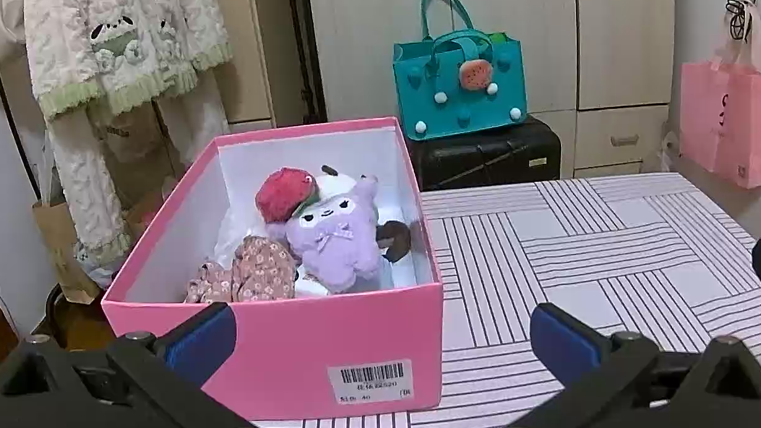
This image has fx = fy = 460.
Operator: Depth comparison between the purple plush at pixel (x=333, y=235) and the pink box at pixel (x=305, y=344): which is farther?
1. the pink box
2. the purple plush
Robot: 2. the purple plush
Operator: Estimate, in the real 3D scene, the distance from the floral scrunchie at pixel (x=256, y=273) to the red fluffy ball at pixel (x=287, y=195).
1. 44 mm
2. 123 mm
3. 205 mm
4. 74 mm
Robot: 4. 74 mm
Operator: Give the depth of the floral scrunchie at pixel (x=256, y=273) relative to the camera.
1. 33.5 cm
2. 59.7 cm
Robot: 1. 33.5 cm
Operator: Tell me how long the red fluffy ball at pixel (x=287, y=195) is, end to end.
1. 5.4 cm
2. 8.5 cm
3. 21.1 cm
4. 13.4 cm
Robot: 1. 5.4 cm
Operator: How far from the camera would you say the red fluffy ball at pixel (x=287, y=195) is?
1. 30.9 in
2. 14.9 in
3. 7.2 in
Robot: 2. 14.9 in
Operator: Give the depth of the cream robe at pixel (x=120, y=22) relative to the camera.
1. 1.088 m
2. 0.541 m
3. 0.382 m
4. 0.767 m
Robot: 4. 0.767 m
